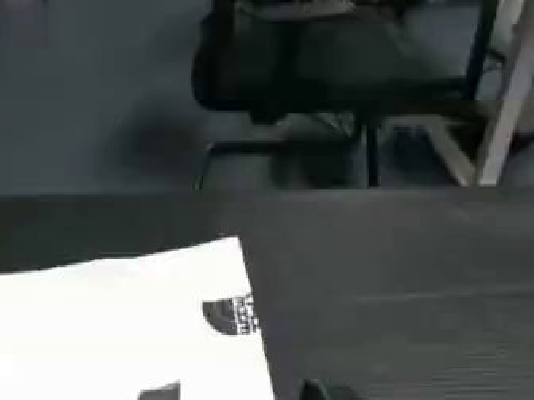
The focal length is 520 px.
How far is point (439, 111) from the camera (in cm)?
198.3
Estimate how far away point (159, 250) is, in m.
0.31
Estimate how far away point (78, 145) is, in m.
2.11
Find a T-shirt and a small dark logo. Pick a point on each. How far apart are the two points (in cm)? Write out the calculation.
T-shirt: at (58, 353), depth ≈ 25.4 cm
Small dark logo: at (231, 315), depth ≈ 26.4 cm
Difference across the image ≈ 8.7 cm
Depth difference = 26.4 - 25.4 = 1.0 cm
Total distance = √(difference across the image² + depth difference²) = √(8.7² + 1.0²) = 8.8 cm
